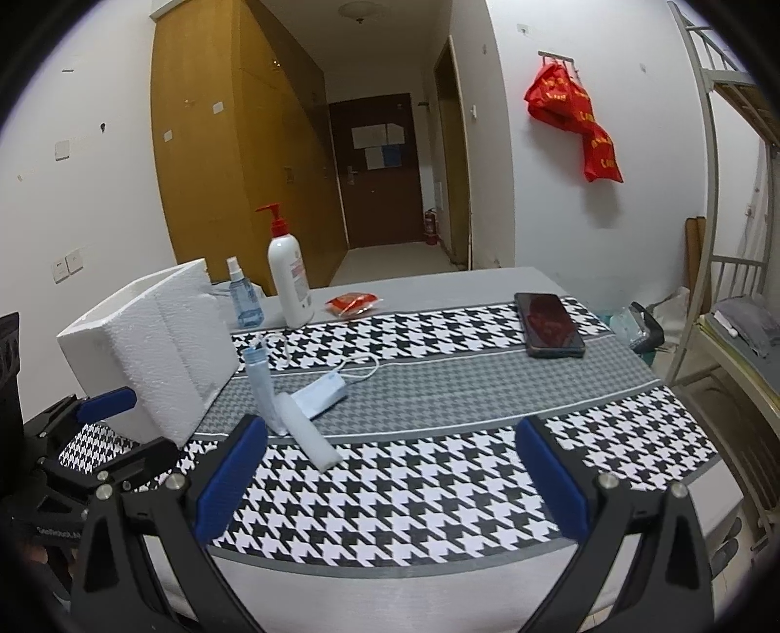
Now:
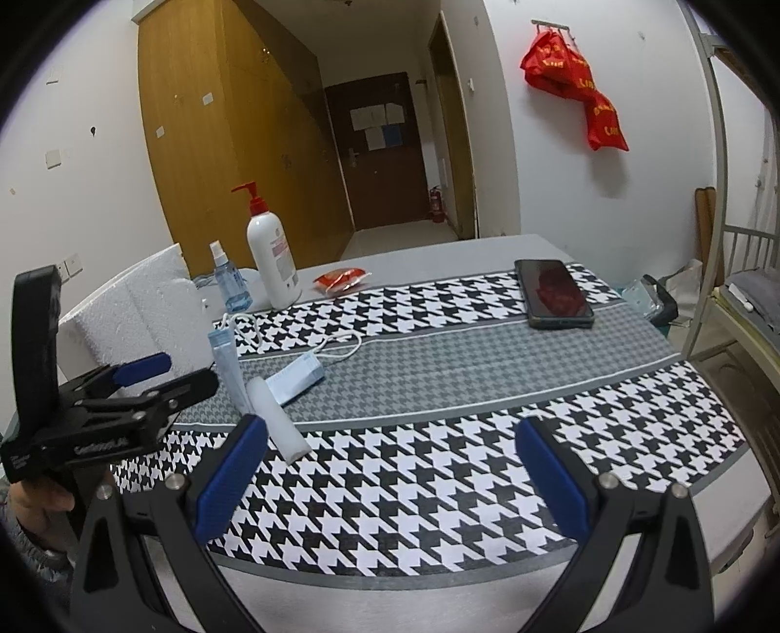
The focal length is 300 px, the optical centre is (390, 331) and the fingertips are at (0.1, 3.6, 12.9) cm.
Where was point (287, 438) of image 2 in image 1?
[318, 449]
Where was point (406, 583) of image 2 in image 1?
[436, 570]
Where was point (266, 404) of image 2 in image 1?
[295, 418]
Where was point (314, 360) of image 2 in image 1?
[339, 379]
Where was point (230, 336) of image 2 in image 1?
[265, 355]
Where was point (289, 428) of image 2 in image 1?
[319, 440]
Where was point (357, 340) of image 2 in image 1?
[374, 362]
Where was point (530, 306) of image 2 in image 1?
[529, 337]
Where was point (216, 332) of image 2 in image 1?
[252, 350]
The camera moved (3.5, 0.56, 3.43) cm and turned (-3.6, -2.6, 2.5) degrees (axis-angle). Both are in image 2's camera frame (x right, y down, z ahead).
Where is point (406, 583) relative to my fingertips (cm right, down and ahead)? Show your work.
In image 1: (436, 570)
Lens distortion: too large to triangulate
Depth by eye ≈ 12.0 cm
Right of the camera ≈ 0.9 cm
Down from the camera ≈ 13.8 cm
Offset = (right, down, depth) - fingertips = (0.9, 13.8, 12.0) - (0.1, 3.6, 12.9) = (0.8, 10.2, -0.9) cm
Would the fingertips close on that exact spot? no
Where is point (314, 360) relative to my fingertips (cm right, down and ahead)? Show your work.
In image 1: (339, 379)
Lens distortion: small
Corrected for the turn = (339, 379) rotated by (3.6, 2.6, -2.5) degrees = (355, 361)
Disparity in x = 355 - 314 = 41 px
Pixels from centre = 355 - 390 = -35 px
Depth = (focal length × move right - pixels from centre × move ahead) / disparity = (300 × 3.5 - (-35) × 3.43) / 41 = (1050 - (-120.05)) / 41 = 1170.05 / 41 = 28.5 cm
Right of the camera ≈ -7.4 cm
Down from the camera ≈ 2.9 cm
Offset = (right, down, depth) - fingertips = (-7.4, 2.9, 28.5) - (0.1, 3.6, 12.9) = (-7.5, -0.7, 15.6) cm
Would the fingertips close on that exact spot? no
